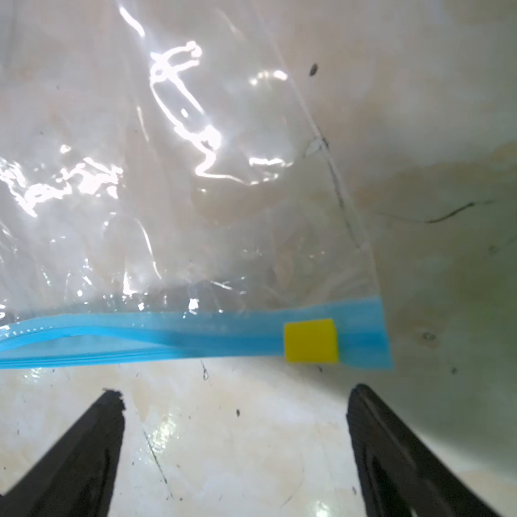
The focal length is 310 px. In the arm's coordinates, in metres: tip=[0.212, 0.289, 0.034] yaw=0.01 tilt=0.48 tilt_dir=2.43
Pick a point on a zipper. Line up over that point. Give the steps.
Zipper: at (92, 338)
Where the gripper would land: (254, 360)
Offset right in the picture ~ -0.076 m
Offset up in the picture ~ -0.004 m
Picture right, in the arm's axes = (cos(yaw), sin(yaw)) = (cos(0.01), sin(0.01)) = (1.000, 0.010)
Picture up, in the arm's axes = (-sin(yaw), cos(yaw)) = (-0.010, 1.000)
Move = offset right * picture right + offset up * picture up = -0.076 * (1.000, 0.010) + (-0.004) * (-0.010, 1.000) = (-0.076, -0.005) m
New position = tip + move = (0.212, 0.289) + (-0.076, -0.005) = (0.136, 0.284) m
Distance to move = sqrt((-0.076)**2 + (-0.005)**2) = 0.076 m
Already lined up (within 0.02 m)? 0.076 >= 0.02, so no
